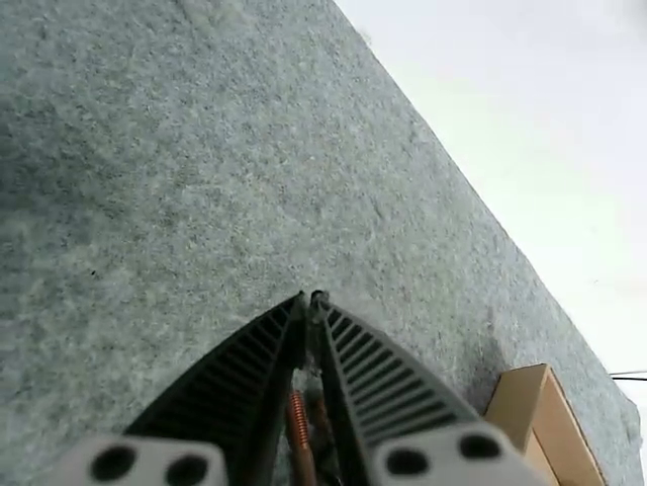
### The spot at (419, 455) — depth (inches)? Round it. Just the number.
3

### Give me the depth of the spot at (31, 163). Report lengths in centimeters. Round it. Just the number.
17

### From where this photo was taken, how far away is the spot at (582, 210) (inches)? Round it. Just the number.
19

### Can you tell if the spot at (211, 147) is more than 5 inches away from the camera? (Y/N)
Y

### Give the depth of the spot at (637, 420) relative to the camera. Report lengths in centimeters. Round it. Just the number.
69

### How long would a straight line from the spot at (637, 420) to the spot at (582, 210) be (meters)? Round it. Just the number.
0.42

